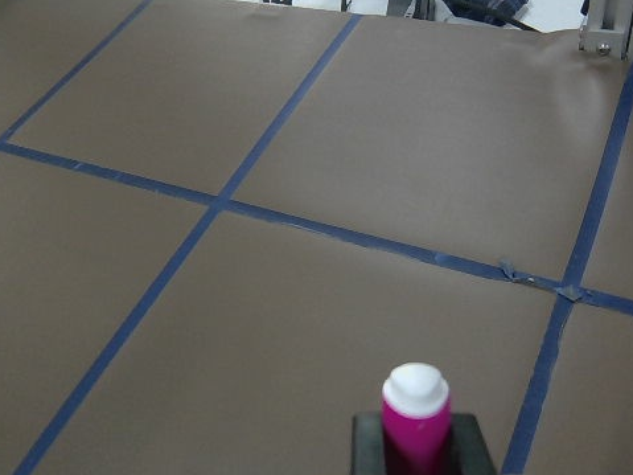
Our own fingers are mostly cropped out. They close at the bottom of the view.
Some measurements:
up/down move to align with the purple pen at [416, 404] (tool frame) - Up 2.2 cm
